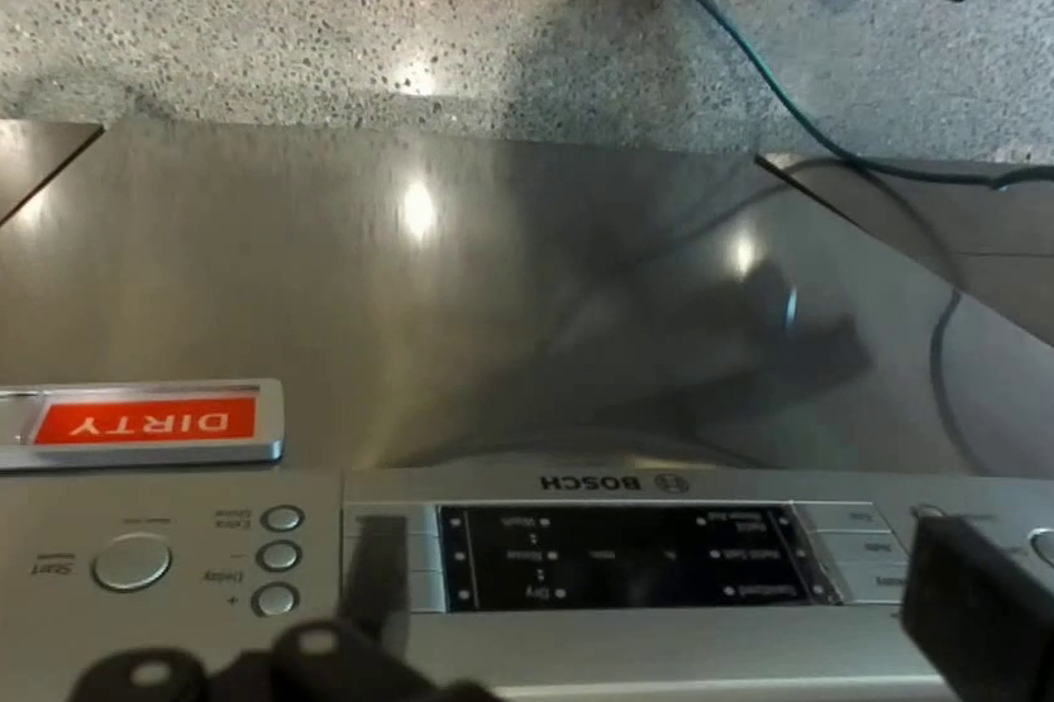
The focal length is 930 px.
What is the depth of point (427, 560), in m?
0.275
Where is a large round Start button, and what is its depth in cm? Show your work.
Pixel: (132, 562)
Opposite edges: (90, 564), (171, 564)
Size in pixels = 171 - 90 = 81 px
Real size: about 2.3 cm
Depth = focal length * real size / size in pixels = 930 * 2.3 / 81 = 26.4 cm
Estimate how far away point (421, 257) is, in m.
0.553
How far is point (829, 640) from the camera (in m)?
0.265
